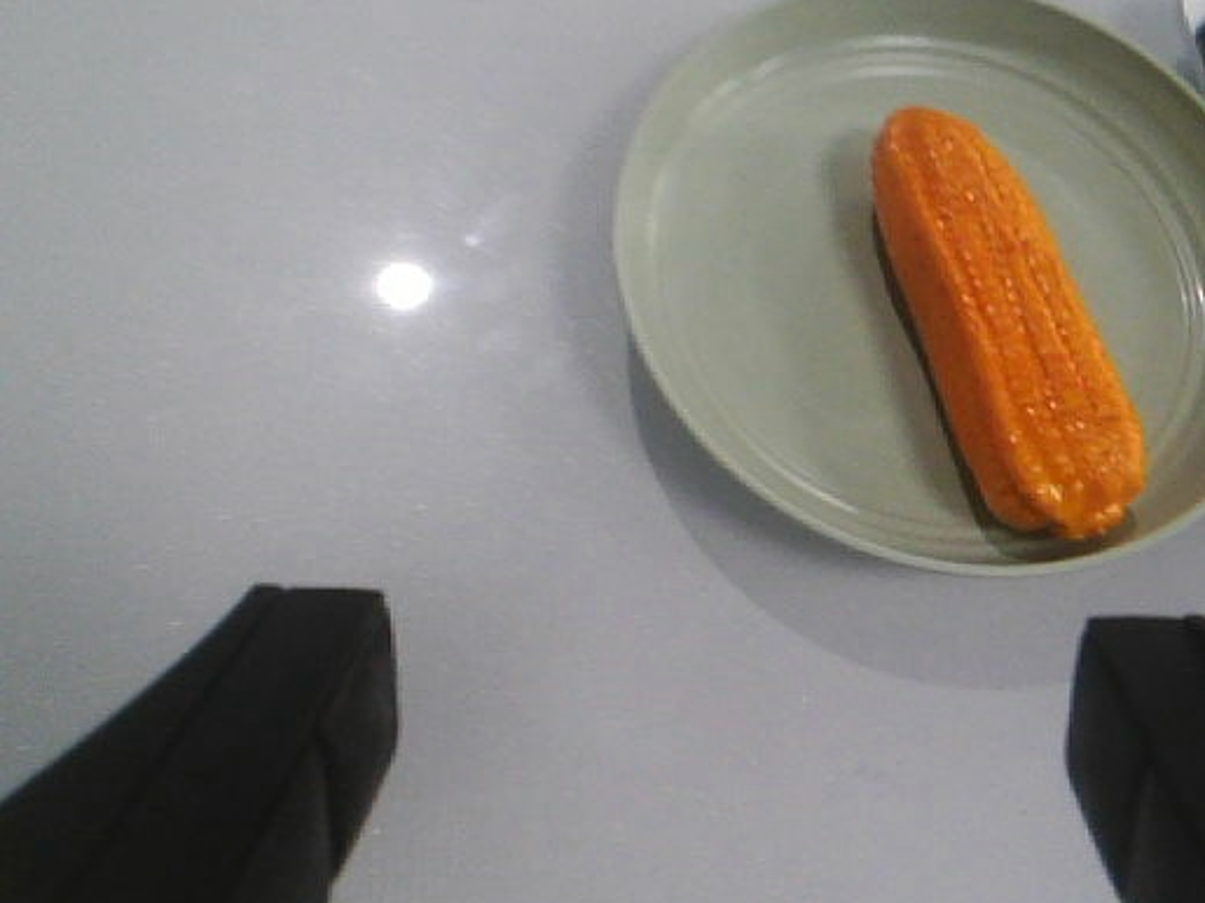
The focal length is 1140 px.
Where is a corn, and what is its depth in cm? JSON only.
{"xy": [1040, 412], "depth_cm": 29.2}
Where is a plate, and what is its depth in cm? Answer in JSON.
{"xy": [770, 335], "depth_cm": 32.9}
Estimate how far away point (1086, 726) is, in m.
0.103
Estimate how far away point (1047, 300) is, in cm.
30.4
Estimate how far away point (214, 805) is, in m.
0.077
